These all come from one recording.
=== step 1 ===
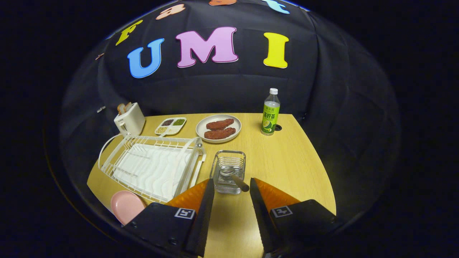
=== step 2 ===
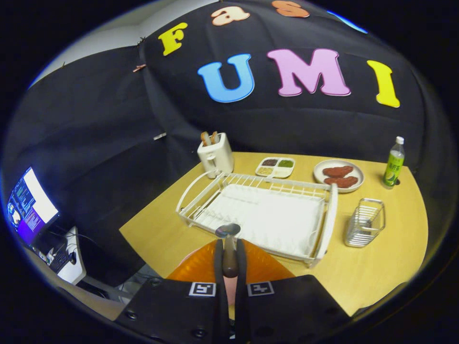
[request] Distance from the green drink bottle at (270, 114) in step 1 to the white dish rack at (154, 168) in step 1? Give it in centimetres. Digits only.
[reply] 46.1
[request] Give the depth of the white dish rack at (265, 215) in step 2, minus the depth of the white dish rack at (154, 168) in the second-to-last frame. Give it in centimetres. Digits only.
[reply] 9.9
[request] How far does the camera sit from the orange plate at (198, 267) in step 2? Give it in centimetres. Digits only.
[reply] 8.5
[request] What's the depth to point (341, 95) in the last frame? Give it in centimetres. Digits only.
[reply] 47.4
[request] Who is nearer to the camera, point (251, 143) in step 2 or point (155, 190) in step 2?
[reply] point (251, 143) in step 2
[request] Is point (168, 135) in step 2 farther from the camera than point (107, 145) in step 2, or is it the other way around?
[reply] point (168, 135) in step 2
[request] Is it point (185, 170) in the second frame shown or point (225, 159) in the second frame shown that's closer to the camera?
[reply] point (225, 159) in the second frame shown
